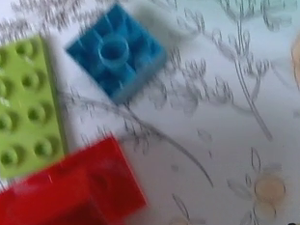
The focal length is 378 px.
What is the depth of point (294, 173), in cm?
16.2
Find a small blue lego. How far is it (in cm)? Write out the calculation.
Pixel: (117, 50)
Endpoints: (92, 79), (145, 28)
Apparent span = √((145 - 92)² + (79 - 28)²) = 74 px
Physical span ≈ 3.1 cm
Depth = focal length · physical span / apparent span = 378 · 3.1 / 74 = 15.8 cm
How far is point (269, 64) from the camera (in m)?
0.173
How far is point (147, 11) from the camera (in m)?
0.187
